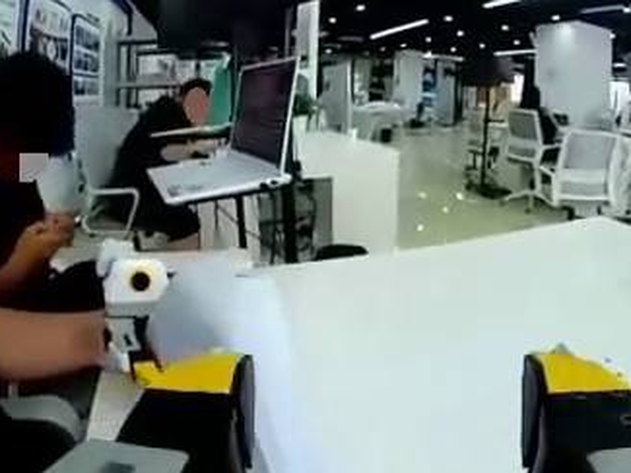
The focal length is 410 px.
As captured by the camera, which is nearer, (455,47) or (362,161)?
(362,161)

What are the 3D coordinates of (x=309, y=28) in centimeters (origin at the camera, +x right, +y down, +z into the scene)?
(-10.4, -187.1, 336.1)

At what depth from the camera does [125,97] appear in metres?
4.579

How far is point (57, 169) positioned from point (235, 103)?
8.067 feet

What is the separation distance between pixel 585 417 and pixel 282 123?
31.66 inches

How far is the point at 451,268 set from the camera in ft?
2.440

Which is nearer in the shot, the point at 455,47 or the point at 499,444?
the point at 499,444

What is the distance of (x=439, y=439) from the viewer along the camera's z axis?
0.358m

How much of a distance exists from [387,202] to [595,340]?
1851 mm

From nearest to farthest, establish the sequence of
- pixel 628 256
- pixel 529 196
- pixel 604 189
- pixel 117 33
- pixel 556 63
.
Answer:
1. pixel 628 256
2. pixel 604 189
3. pixel 529 196
4. pixel 117 33
5. pixel 556 63

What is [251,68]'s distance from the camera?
0.984 metres

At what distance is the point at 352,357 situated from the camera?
50.2 cm

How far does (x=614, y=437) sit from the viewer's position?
60 millimetres

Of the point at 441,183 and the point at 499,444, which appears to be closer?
the point at 499,444

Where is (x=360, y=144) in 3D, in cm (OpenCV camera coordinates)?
(28.4, -59.3, 257.5)

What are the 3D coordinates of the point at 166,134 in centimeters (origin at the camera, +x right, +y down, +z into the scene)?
(-65.5, -41.2, 164.2)

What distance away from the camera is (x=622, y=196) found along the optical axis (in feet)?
9.002

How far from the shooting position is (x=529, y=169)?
11.609 feet

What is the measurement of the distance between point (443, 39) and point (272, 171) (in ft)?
16.930

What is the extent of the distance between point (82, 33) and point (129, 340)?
3.906 meters

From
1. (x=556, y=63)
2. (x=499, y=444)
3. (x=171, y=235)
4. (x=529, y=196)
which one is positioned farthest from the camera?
(x=556, y=63)

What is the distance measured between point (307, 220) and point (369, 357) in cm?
182.2

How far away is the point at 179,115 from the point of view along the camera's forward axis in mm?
1828
